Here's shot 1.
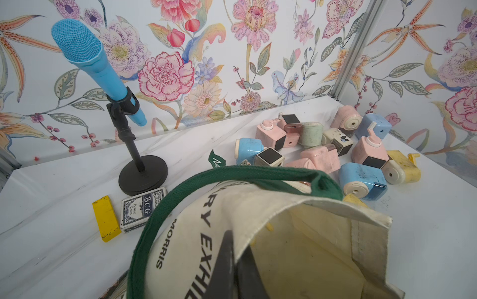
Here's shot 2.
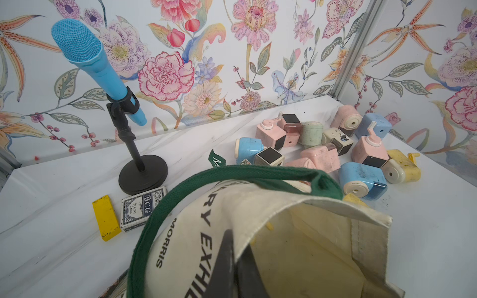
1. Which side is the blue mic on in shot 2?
left
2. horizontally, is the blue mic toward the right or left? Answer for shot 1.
left
